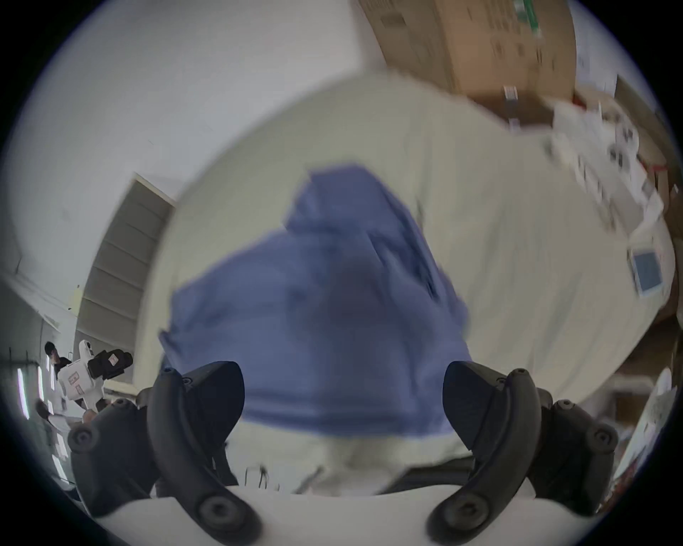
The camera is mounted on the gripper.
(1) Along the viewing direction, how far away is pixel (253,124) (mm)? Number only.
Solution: 782
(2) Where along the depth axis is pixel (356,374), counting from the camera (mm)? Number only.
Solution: 214
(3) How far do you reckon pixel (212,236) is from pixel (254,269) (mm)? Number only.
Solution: 268
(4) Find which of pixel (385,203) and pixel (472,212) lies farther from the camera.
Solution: pixel (385,203)
